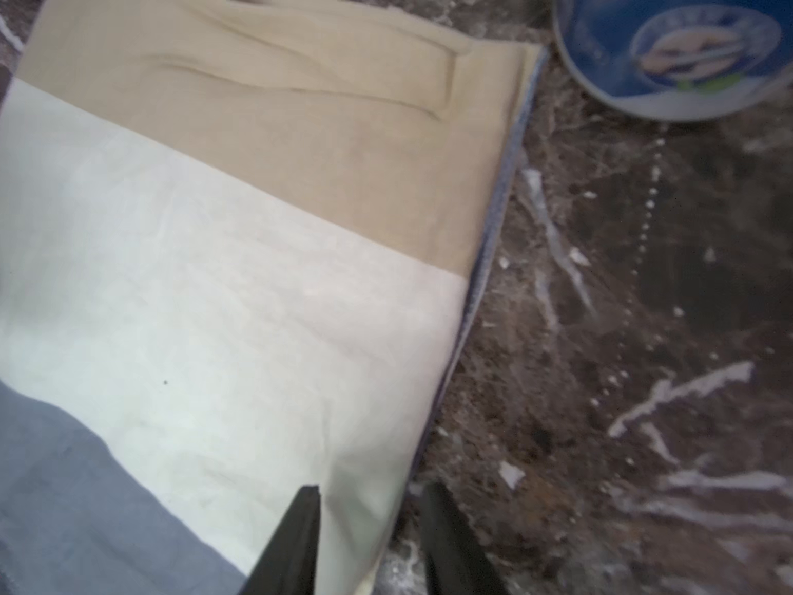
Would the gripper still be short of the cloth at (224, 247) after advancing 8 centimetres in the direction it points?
Nope
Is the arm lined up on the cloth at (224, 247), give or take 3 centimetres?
Nope
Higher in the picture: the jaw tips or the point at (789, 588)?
The jaw tips
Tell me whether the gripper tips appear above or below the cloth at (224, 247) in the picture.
Below
